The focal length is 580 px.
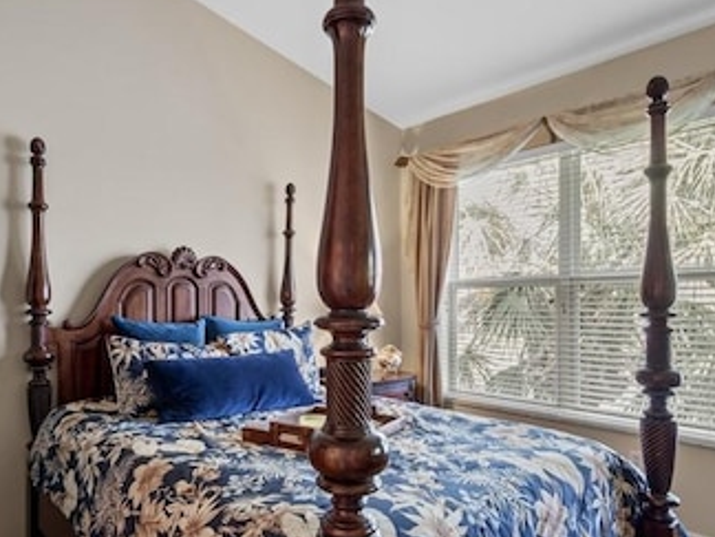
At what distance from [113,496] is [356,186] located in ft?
4.58

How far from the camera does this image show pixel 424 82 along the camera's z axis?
3.87m

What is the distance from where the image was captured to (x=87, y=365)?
271 centimetres

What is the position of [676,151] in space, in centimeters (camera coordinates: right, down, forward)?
(159, -58, 318)

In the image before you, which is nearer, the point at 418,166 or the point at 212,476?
the point at 212,476

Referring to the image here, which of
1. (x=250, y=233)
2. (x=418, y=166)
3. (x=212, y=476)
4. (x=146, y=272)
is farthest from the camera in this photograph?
(x=418, y=166)

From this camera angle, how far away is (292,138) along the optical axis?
12.3 ft

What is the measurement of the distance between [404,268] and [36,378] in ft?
8.67

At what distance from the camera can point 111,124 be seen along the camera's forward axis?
2.89 m

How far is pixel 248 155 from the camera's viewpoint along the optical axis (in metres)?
3.50

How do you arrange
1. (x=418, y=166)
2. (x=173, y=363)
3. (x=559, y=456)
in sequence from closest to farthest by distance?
(x=559, y=456) < (x=173, y=363) < (x=418, y=166)

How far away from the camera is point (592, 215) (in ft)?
11.5

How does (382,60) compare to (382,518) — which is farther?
(382,60)

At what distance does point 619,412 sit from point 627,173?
131 cm

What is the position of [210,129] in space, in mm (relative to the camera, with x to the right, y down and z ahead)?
(-861, -790, 3311)

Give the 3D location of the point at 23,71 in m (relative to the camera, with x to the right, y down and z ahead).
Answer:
(-1.56, -0.91, 2.60)

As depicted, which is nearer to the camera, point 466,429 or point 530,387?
point 466,429

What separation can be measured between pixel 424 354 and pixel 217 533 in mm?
2885

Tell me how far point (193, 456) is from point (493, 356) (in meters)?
2.58

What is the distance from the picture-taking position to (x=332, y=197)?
98 cm

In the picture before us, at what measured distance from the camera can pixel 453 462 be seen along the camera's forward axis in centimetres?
178

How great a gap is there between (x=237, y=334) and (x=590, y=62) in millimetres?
2464

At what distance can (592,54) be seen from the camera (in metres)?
3.42
